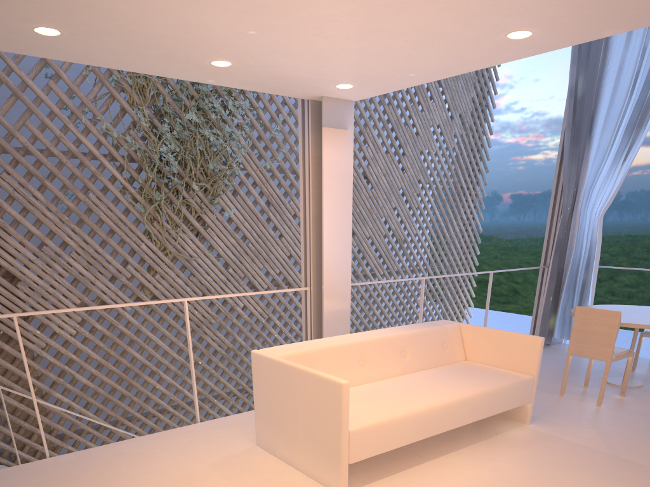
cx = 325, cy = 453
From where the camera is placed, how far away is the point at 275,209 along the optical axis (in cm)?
374

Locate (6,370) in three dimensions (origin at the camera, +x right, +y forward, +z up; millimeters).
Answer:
(-1781, 2917, 466)

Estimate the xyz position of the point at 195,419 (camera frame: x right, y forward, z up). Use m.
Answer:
(-0.95, 3.84, 0.25)

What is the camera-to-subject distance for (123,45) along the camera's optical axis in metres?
1.36

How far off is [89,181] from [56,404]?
1.27m

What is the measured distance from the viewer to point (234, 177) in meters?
3.50

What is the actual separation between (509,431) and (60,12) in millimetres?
1796

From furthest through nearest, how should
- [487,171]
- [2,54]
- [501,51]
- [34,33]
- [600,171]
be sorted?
1. [487,171]
2. [600,171]
3. [2,54]
4. [501,51]
5. [34,33]

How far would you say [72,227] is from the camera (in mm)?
2859

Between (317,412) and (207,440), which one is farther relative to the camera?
(207,440)

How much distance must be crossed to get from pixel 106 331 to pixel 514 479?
256cm

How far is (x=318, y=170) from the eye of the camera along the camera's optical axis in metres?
2.07

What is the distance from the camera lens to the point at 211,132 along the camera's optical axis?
128 inches

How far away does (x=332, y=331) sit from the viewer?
2.28 meters

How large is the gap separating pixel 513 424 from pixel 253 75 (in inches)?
59.8

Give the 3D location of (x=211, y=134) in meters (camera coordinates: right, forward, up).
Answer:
(-0.68, 3.11, 1.90)

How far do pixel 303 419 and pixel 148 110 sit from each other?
2.46 meters

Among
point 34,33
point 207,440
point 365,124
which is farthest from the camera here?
point 365,124

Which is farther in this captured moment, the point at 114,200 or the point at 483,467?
the point at 114,200

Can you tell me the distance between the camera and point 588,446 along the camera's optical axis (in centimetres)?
189

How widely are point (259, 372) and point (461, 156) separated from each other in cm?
454

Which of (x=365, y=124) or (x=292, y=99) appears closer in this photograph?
(x=365, y=124)

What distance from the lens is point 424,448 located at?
1876mm
